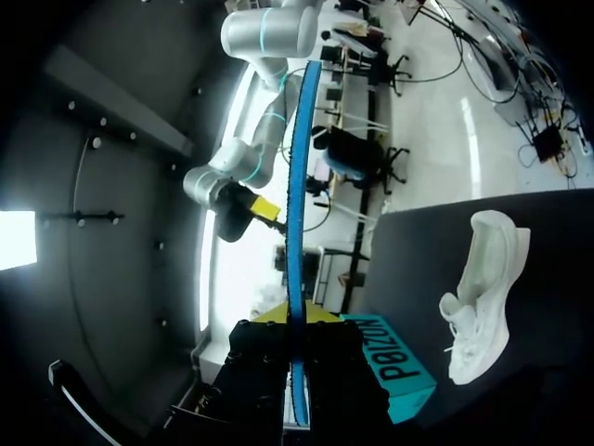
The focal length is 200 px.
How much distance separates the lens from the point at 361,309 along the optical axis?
0.828 metres

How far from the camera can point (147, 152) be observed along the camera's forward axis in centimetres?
194.0

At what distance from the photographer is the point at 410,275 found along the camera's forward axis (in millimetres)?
504

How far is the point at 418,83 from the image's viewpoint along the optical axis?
4.845ft

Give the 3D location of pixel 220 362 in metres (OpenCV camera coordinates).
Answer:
(-1.369, 2.389, 2.678)

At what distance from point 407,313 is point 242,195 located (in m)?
0.532

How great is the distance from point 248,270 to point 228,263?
0.372 m

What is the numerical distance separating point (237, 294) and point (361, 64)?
446.4 centimetres

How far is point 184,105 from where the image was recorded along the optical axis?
2367 millimetres

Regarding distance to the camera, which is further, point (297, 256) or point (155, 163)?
point (155, 163)

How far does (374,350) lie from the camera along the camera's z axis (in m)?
0.403

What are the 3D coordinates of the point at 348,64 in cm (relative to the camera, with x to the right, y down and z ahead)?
(91.0, -292.0, 250.7)

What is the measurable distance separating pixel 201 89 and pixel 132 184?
2.127 meters

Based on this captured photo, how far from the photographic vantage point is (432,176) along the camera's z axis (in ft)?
4.594

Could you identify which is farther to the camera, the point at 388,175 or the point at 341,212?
the point at 341,212

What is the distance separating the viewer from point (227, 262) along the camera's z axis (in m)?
3.186

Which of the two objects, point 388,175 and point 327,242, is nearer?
point 388,175
